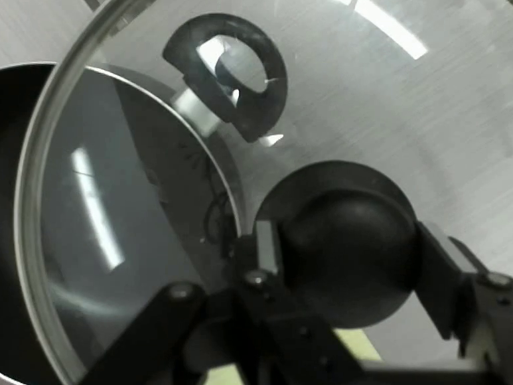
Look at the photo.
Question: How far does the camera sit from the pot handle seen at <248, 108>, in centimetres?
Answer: Depth: 21.6 centimetres.

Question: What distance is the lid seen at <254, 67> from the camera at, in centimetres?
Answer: It's 21.4 centimetres away.

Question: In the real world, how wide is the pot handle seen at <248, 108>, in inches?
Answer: I'd put it at 2.2 inches.

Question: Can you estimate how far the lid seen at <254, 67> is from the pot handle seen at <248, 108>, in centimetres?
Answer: The distance is about 1.8 centimetres.

